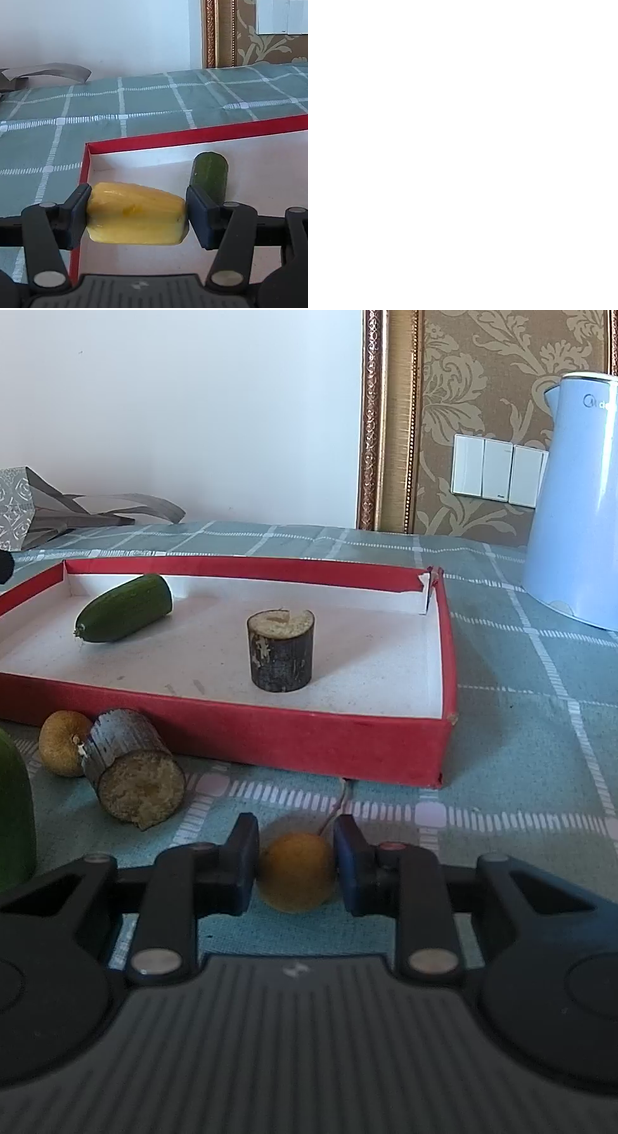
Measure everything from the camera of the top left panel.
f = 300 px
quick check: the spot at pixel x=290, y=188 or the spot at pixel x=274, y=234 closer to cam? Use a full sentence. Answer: Weighing the spot at pixel x=290, y=188 against the spot at pixel x=274, y=234 for camera distance, the nearer is the spot at pixel x=274, y=234.
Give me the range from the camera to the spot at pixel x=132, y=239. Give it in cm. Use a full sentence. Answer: The estimated depth of the spot at pixel x=132, y=239 from the camera is 13.1 centimeters.
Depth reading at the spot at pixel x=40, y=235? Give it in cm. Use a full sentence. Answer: The depth at the spot at pixel x=40, y=235 is 8.1 centimeters.
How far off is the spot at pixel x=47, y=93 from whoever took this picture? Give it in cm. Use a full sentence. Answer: The distance between the lens and the spot at pixel x=47, y=93 is 51.7 centimeters.
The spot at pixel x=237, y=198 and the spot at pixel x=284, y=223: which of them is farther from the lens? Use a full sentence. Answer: Of the spot at pixel x=237, y=198 and the spot at pixel x=284, y=223, the one sitting further away is the spot at pixel x=237, y=198.
